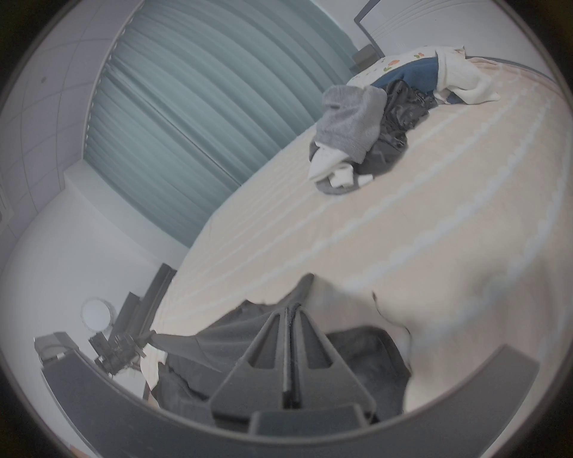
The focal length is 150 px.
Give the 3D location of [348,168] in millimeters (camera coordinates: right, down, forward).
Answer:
(100, -97, 230)

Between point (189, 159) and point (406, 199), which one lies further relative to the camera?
point (189, 159)

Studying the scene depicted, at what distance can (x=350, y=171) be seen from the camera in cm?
22.7

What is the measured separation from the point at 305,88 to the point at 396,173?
1.368 m

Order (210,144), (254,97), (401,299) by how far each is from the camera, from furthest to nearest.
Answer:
(210,144), (254,97), (401,299)

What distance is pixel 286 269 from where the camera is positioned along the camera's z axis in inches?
9.41

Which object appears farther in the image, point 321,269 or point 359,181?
point 359,181

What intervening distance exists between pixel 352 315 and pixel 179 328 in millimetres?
562

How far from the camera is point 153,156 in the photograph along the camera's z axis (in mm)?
1360

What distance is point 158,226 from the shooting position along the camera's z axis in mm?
2040

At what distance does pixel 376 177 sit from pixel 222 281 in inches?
16.33

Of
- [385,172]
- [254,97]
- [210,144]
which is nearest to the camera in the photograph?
[385,172]

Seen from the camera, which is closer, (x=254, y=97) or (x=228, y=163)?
(x=254, y=97)

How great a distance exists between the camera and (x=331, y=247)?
206mm

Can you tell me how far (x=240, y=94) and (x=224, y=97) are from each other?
0.149 meters

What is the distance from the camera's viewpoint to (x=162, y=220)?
195.8 centimetres

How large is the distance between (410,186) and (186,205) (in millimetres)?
2209

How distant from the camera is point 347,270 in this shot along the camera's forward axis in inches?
6.60

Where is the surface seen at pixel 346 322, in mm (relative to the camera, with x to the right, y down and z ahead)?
(58, 90, 131)

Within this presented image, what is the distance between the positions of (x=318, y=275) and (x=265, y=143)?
4.734 feet

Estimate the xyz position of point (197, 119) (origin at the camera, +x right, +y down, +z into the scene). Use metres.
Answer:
(-0.854, -1.049, 1.166)

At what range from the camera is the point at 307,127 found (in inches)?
48.15

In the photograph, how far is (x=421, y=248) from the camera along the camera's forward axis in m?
0.121
